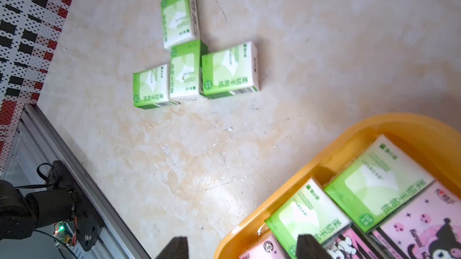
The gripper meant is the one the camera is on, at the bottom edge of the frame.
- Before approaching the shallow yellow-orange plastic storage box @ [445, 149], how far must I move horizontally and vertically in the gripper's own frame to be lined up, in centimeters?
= 15.5 to the right; 2.0 up
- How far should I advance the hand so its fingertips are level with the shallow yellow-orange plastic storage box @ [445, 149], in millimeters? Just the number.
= 64
